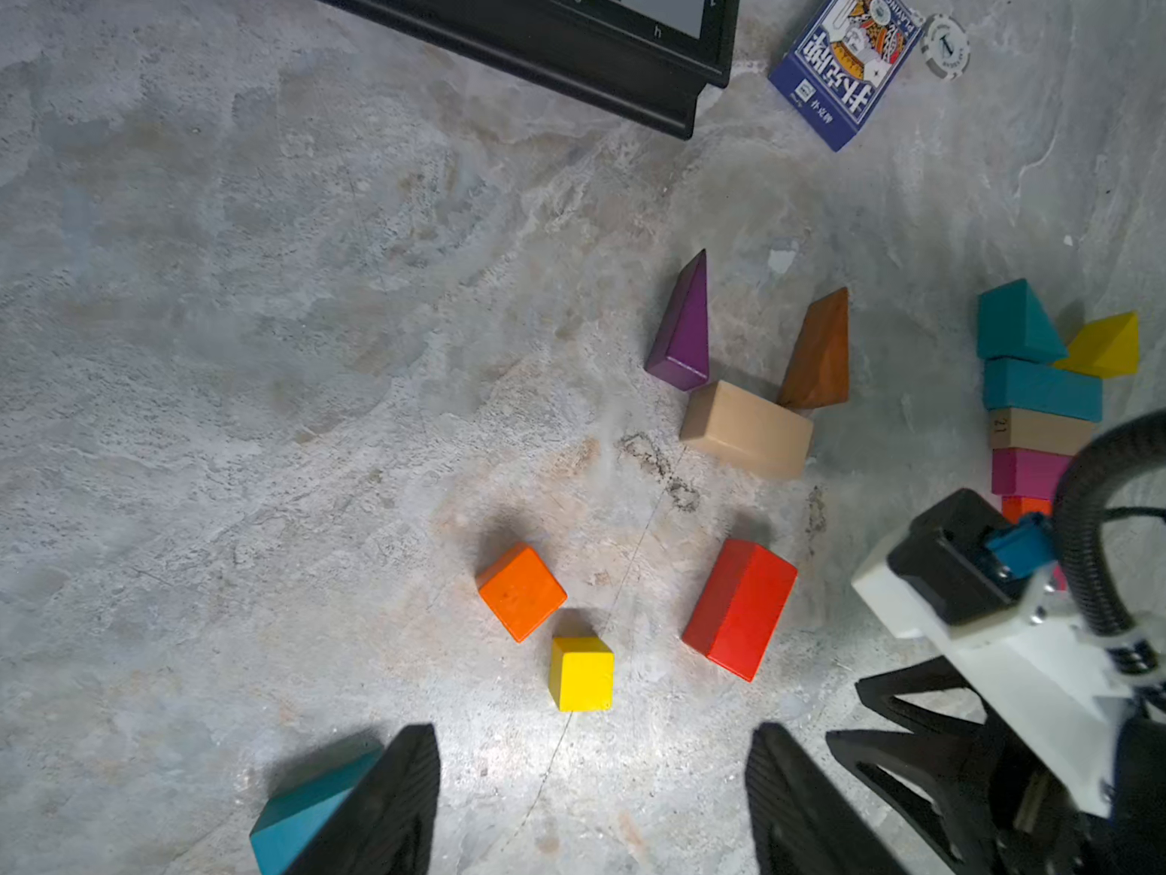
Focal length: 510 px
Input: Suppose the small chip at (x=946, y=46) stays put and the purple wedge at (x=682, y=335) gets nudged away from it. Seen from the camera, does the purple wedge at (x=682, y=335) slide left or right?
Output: left
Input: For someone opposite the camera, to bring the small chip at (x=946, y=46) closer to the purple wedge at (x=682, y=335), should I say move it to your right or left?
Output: right
